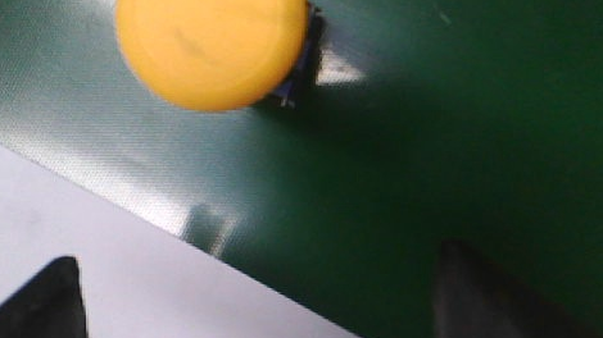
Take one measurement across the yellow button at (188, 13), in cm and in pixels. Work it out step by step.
True size ≈ 3.2 cm
Edges: (116, 13), (305, 13)
Size in pixels = 305 - 116 = 189 px
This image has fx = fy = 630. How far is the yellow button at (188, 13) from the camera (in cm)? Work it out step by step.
Depth = focal length · true size / size in pixels = 630 · 3.2 / 189 = 10.7 cm
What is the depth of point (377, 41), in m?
0.187
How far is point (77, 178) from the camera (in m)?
0.200
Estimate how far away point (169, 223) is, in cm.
19.7
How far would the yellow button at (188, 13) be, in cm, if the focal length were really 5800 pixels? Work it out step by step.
Depth = focal length · true size / size in pixels = 5800 · 3.2 / 189 = 98.2 cm
